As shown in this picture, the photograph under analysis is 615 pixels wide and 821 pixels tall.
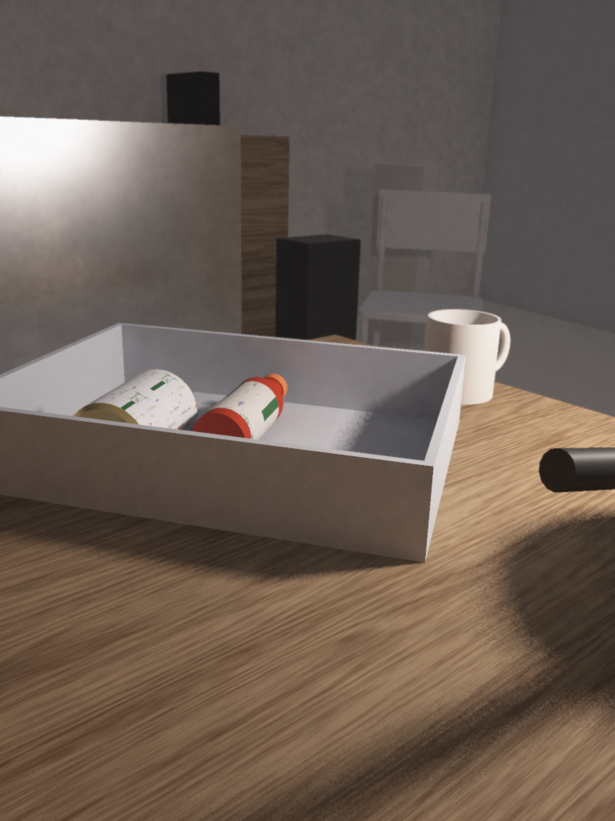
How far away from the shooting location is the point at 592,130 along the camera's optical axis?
14.268 ft

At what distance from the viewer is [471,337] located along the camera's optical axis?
844 millimetres

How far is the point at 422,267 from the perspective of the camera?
11.061ft

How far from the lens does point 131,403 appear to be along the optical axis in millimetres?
625

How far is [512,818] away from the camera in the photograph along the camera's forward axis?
338 mm

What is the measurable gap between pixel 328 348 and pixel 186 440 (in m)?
0.295

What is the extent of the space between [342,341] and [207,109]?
2.722 metres

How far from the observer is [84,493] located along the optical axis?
602 mm

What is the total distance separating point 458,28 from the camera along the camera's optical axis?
15.196 feet

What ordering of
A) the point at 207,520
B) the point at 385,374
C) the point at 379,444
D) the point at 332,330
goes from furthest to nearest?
1. the point at 332,330
2. the point at 385,374
3. the point at 379,444
4. the point at 207,520

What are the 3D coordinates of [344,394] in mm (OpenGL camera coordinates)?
(41, 18, -831)

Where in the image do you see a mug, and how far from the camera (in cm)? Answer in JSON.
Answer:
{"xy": [471, 345], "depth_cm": 84.7}

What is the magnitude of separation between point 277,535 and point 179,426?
6.36 inches

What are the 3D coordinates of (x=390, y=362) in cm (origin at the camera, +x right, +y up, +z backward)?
(8.8, 5.1, -80.6)

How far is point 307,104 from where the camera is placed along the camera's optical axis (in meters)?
4.241

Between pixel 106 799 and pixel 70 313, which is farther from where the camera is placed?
pixel 70 313

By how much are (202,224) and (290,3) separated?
3.311 metres

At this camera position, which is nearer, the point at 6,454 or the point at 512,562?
the point at 512,562
